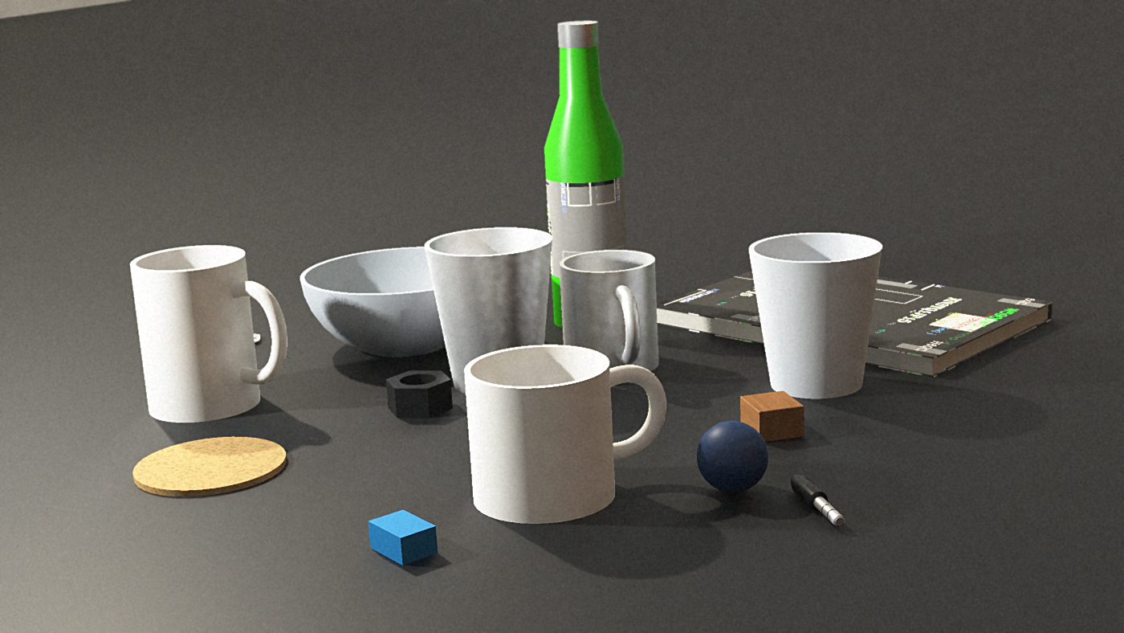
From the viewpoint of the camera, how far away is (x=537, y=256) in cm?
105.4

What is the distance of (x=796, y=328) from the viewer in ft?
3.344

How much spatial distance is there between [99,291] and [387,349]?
0.398 metres

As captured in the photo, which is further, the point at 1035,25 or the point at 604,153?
the point at 1035,25

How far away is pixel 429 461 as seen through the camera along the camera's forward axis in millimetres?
959

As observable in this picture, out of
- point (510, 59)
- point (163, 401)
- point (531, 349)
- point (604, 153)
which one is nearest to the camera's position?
point (531, 349)

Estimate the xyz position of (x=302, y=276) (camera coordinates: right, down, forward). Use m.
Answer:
(-0.194, -0.030, 1.187)

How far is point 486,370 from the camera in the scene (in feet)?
2.951

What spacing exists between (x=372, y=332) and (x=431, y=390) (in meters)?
0.122

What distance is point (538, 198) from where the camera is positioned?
68.69 inches

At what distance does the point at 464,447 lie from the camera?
3.216 feet

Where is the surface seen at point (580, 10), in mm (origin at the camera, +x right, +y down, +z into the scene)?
(49, -824, 4265)

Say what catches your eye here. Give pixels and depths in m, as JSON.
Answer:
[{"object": "mug", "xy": [202, 332], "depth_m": 1.040}, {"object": "block", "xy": [773, 415], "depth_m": 0.958}]

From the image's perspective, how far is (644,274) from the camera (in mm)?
1090

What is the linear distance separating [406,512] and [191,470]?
0.592 feet

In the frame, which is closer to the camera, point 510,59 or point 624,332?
point 624,332

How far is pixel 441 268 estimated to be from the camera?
105.4 centimetres

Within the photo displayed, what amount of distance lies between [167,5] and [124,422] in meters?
4.605
